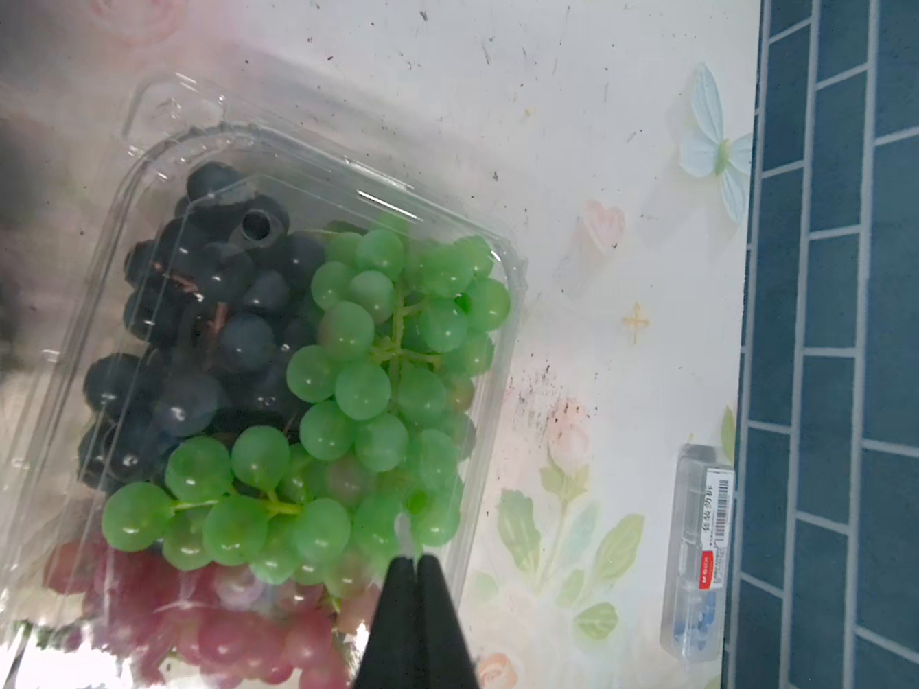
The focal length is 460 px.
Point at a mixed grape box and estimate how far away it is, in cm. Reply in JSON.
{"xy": [295, 383], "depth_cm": 15.0}
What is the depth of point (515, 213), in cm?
28.1
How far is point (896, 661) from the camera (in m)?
0.301
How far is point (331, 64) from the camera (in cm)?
23.8
